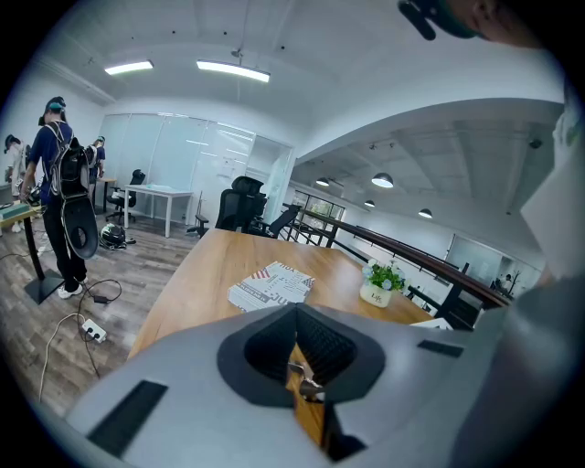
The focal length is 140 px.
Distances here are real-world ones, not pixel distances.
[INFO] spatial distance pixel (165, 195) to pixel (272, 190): 2.43 meters
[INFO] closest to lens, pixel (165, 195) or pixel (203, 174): pixel (165, 195)
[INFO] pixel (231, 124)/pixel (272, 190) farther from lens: pixel (272, 190)
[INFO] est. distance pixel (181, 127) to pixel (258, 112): 1.70 meters
